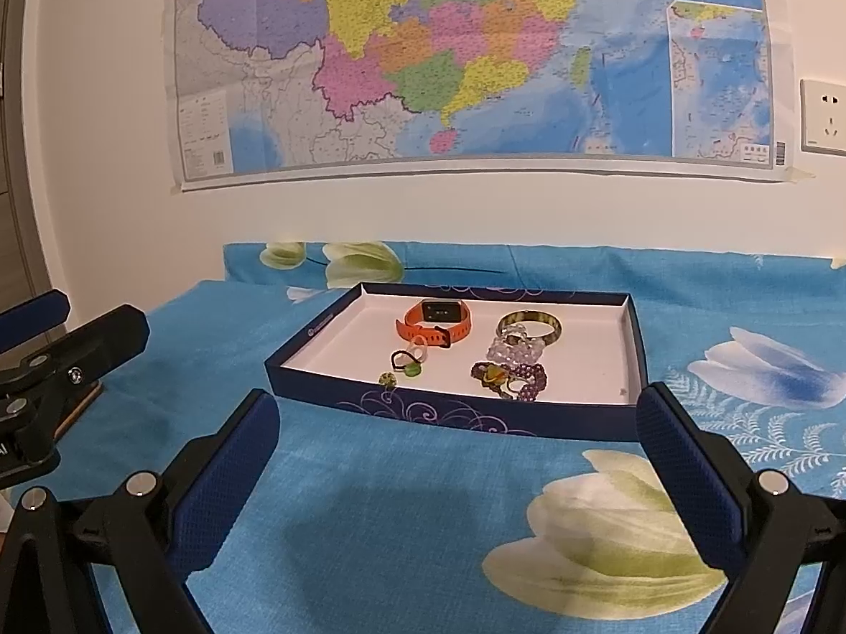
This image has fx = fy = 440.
I'm wondering whether the orange watch is less wide than 30 mm.
Answer:
No.
